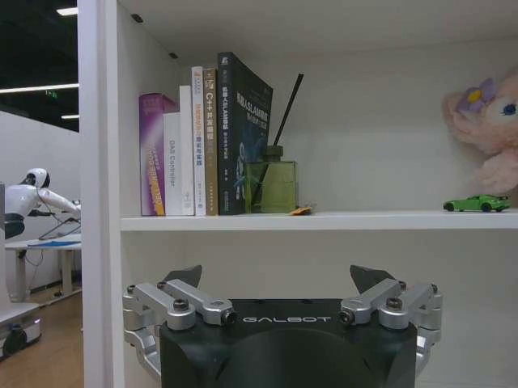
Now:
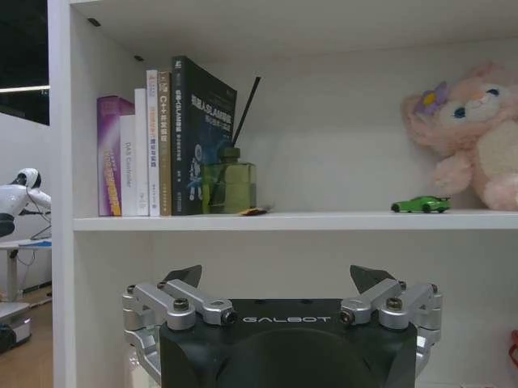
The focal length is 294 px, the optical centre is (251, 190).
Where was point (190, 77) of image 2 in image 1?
[235, 74]
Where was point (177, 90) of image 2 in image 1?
[224, 87]
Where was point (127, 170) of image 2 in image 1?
[171, 168]
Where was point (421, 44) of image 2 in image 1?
[465, 40]
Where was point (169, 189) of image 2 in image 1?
[216, 188]
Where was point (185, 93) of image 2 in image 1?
[232, 90]
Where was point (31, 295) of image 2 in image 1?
[38, 295]
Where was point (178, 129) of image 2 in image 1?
[225, 127]
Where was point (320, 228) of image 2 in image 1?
[379, 227]
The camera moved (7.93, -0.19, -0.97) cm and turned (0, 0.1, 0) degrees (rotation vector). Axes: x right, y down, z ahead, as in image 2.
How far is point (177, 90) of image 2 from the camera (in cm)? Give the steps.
In image 1: (224, 87)
Lens distortion: small
Without the rotation = (224, 87) rotated by (0, -0.1, 0) degrees = (223, 87)
Parallax in x = 223 - 177 = 46 px
Pixels from centre = 223 - 251 = -28 px
Depth = (focal length * move right - pixels from centre * move ahead) / parallax = (294 * 7.93 - (-28) * (-0.97)) / 46 = (2331.42 - 27.16) / 46 = 2304.26 / 46 = 50.1 cm
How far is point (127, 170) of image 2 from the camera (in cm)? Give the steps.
In image 1: (171, 168)
Lens distortion: small
Without the rotation = (171, 168) rotated by (0, -0.1, 0) degrees = (170, 168)
Parallax in x = 170 - 127 = 43 px
Pixels from centre = 170 - 251 = -81 px
Depth = (focal length * move right - pixels from centre * move ahead) / parallax = (294 * 7.93 - (-81) * (-0.97)) / 43 = (2331.42 - 78.57) / 43 = 2252.85 / 43 = 52.4 cm
